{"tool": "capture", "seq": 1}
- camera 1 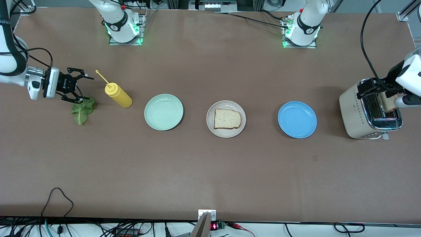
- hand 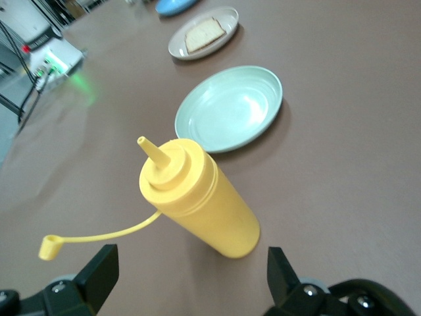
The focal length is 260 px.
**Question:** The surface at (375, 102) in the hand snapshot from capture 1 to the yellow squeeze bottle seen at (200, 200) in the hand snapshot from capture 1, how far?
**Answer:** Around 30.0 centimeters.

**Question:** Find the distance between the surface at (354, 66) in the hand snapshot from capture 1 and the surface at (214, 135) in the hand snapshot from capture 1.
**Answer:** Just about 25.1 centimeters.

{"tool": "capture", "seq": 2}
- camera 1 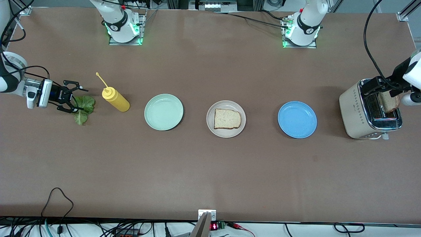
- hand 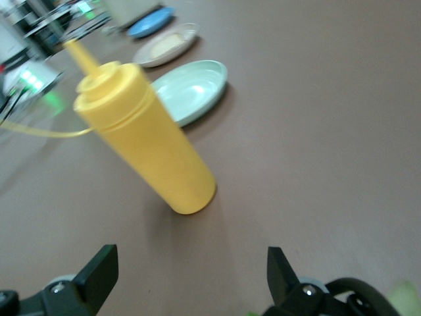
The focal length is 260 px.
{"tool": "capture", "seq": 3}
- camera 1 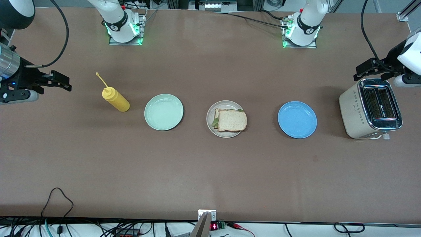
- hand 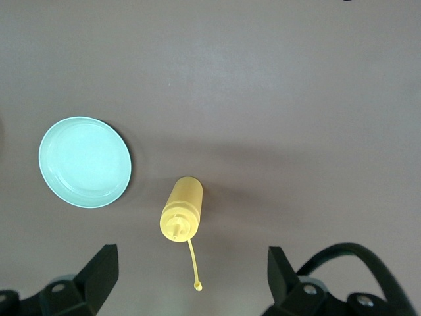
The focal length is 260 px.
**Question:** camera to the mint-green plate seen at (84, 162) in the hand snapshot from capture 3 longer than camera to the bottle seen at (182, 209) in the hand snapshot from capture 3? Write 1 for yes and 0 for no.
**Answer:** 1

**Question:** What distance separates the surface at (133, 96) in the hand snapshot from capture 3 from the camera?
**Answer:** Its depth is about 52.4 centimeters.

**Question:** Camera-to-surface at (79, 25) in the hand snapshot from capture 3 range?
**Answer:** Estimated at 49.9 centimeters.

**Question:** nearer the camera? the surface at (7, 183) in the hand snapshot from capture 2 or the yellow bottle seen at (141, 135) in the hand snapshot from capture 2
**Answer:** The yellow bottle seen at (141, 135) in the hand snapshot from capture 2 is nearer.

